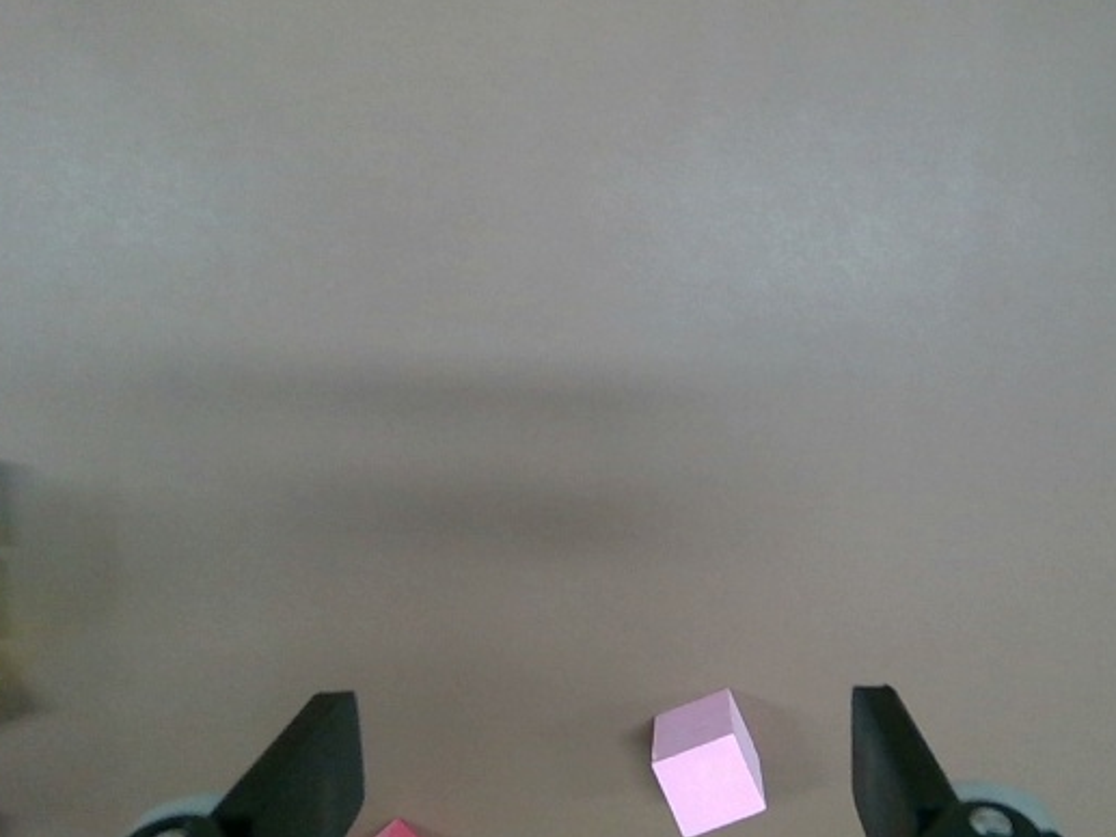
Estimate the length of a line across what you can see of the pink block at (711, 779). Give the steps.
Physical size ≈ 8.0 cm
Endpoints: (684, 707), (728, 822)
Apparent size = √((728 - 684)² + (822 - 707)²) = 123 px
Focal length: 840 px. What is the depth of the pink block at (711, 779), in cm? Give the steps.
Distance from the camera = focal length × physical size / apparent size = 840 × 8.0 / 123 = 54.6 cm
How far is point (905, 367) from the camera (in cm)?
58.2
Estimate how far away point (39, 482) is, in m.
0.603
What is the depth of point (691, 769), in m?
0.553
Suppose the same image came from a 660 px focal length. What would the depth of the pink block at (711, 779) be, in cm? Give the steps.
Distance from the camera = focal length × physical size / apparent size = 660 × 8.0 / 123 = 42.9 cm
